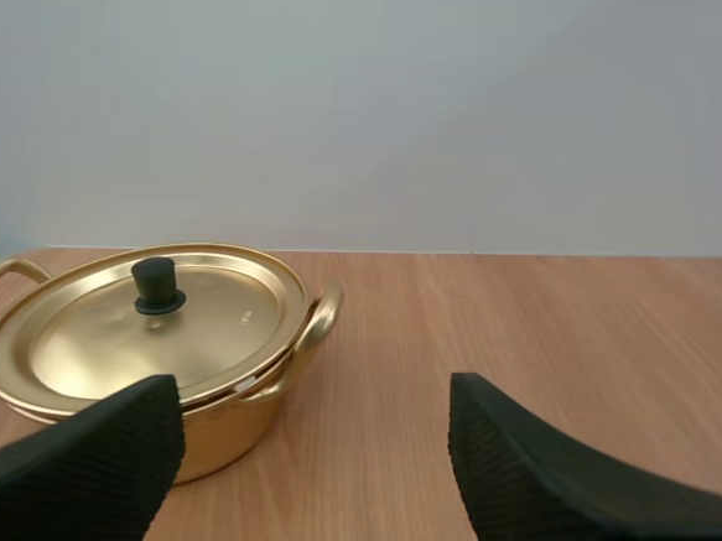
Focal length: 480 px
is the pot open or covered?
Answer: it's covered, though the lid looks to be sitting slightly tilted.
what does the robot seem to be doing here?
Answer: it may be about to handle the pot or its lid, but the gripper isn't holding anything yet.
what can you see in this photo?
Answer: a gold pot with a lid, a wooden table, a pale wall and two dark gripper fingers
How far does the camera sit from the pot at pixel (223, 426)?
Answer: 24.2 cm.
